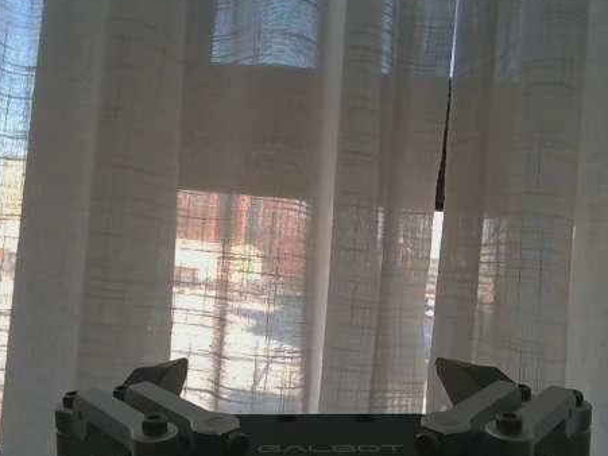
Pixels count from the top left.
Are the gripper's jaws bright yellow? No, the jaws are dark grey.
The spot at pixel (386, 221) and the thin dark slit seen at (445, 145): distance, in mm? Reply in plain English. The actual distance between the spot at pixel (386, 221) and the thin dark slit seen at (445, 145) is close to 212 millimetres.
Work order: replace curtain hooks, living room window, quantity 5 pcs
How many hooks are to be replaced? 5 pcs
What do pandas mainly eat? Bamboo
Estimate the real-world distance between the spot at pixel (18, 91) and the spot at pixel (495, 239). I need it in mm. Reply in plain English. Straight-line distance, the spot at pixel (18, 91) to the spot at pixel (495, 239): 1071 millimetres.
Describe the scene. Sheer, pale curtains hang in front of a window, with daylight coming through them. Blurred reddish and bright areas outside show through the fabric. The dark jaws of a gripper are at the bottom of the view.
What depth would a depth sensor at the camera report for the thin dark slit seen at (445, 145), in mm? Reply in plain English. Measured from the camera, the thin dark slit seen at (445, 145) is 1079 millimetres away.
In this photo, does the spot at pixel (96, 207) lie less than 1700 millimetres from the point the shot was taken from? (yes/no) Yes
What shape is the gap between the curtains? It is a long, narrow vertical slit.
